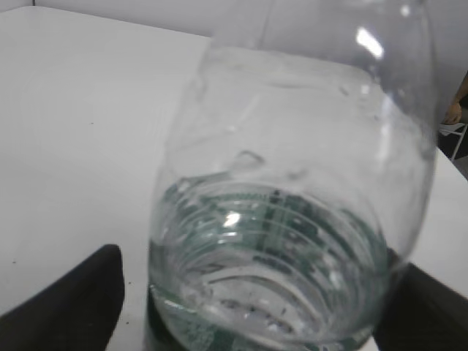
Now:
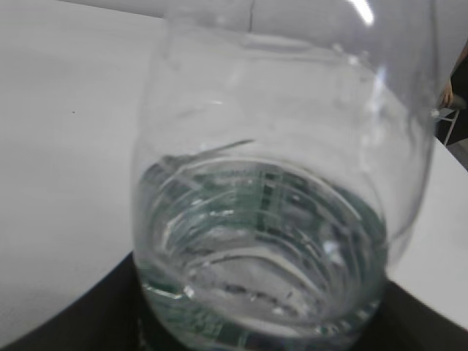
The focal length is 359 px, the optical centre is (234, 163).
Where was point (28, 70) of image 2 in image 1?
[46, 87]
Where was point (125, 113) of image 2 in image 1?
[137, 129]
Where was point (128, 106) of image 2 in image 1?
[140, 122]
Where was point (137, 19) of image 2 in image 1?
[149, 35]
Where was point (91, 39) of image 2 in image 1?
[104, 56]
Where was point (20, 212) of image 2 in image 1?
[39, 225]
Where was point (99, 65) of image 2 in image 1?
[112, 82]
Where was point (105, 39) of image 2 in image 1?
[118, 55]
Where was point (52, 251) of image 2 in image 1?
[69, 264]
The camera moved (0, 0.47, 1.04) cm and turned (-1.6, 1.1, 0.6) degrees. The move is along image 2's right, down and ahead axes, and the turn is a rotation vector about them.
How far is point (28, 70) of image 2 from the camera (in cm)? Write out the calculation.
Same point in image 1: (46, 87)
Lens distortion: small
Without the rotation = (46, 87) rotated by (1.6, -1.1, -0.6) degrees = (35, 78)
Disparity in y = 78 − 70 = 8 px, too small to triangulate
Estimated depth ≈ 34.3 cm
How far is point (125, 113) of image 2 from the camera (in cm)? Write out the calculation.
Same point in image 1: (137, 129)
Lens distortion: small
Without the rotation = (137, 129) rotated by (1.6, -1.1, -0.6) degrees = (129, 120)
Disparity in y = 120 − 113 = 7 px, too small to triangulate
Estimated depth ≈ 30.5 cm
